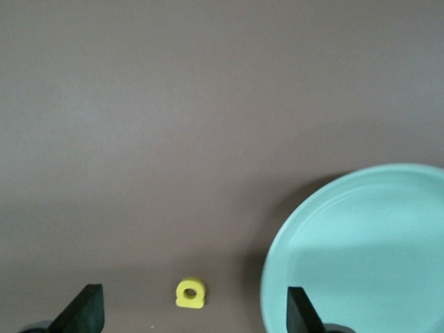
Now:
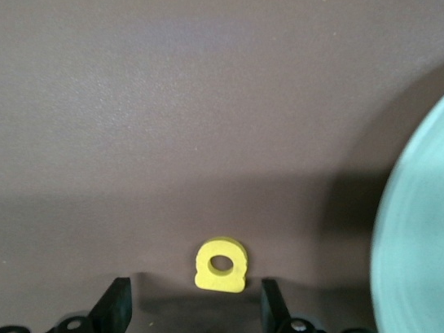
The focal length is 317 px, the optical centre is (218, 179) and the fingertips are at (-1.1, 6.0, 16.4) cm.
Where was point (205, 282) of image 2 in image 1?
[181, 303]
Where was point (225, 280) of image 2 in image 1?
[192, 302]
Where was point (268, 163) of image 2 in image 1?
[213, 239]
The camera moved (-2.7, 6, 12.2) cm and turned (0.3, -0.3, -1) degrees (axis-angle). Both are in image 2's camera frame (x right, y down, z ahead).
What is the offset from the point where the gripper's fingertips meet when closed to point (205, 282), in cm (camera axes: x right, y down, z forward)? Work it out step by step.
In image 1: (181, 303)
Lens distortion: small
Corrected for the turn = (181, 303) rotated by (-0.3, 0.3, 1) degrees = (180, 304)
Parallax in x = 180 - 205 = -25 px
Pixels from centre = 180 - 218 = -38 px
Depth = (focal length × move right - pixels from centre × move ahead) / parallax = (317 × (-2.7) - (-38) × 12.2) / (-25) = (-855.9 - (-463.6)) / (-25) = -392.3 / (-25) = 15.7 cm
Right of the camera = (x - centre x) × depth / focal length = (205 - 218) × 15.7 / 317 = -0.6 cm
Down from the camera = (y - centre y) × depth / focal length = (282 - 179) × 15.7 / 317 = 5.1 cm
From the fingertips = (right, down, depth) - fingertips = (-0.6, 5.1, 15.7) - (-1.1, 6.0, 16.4) = (0.5, -0.9, -0.7) cm
Would the fingertips close on that exact spot? yes
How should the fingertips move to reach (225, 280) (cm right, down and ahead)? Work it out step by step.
In image 1: (192, 302)
Lens distortion: small
Corrected for the turn = (192, 302) rotated by (-0.3, 0.3, 1) degrees = (191, 303)
Parallax in x = 191 - 225 = -34 px
Pixels from centre = 191 - 218 = -27 px
Depth = (focal length × move right - pixels from centre × move ahead) / parallax = (317 × (-2.7) - (-27) × 12.2) / (-34) = (-855.9 - (-329.4)) / (-34) = -526.5 / (-34) = 15.5 cm
Right of the camera = (x - centre x) × depth / focal length = (225 - 218) × 15.5 / 317 = 0.3 cm
Down from the camera = (y - centre y) × depth / focal length = (280 - 179) × 15.5 / 317 = 4.9 cm
From the fingertips = (right, down, depth) - fingertips = (0.3, 4.9, 15.5) - (-1.1, 6.0, 16.4) = (1.4, -1.1, -0.9) cm
Would the fingertips close on that exact spot? maybe
